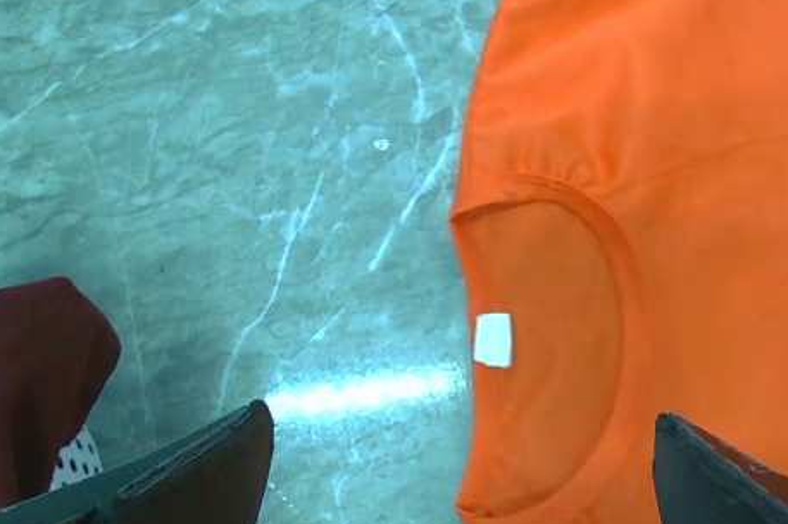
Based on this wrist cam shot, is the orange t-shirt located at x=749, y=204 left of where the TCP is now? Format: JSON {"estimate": false}
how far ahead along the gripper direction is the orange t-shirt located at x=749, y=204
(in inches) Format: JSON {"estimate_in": 7.6}
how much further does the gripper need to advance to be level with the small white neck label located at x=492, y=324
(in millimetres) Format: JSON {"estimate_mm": 137}
